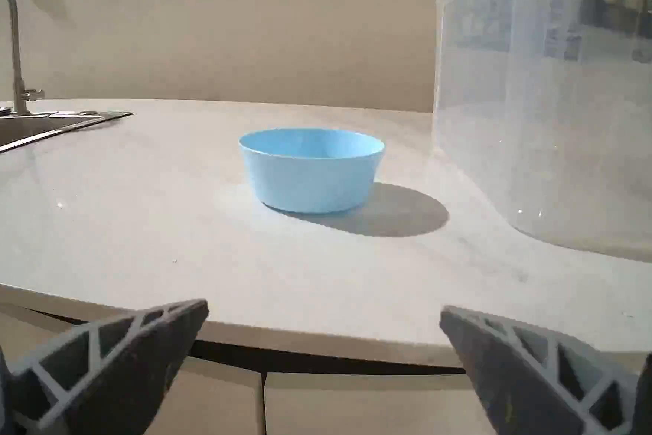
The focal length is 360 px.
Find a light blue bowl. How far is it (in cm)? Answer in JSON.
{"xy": [302, 170], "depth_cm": 24.6}
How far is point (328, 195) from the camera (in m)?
0.261
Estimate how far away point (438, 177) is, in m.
0.386
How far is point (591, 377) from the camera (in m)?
0.066
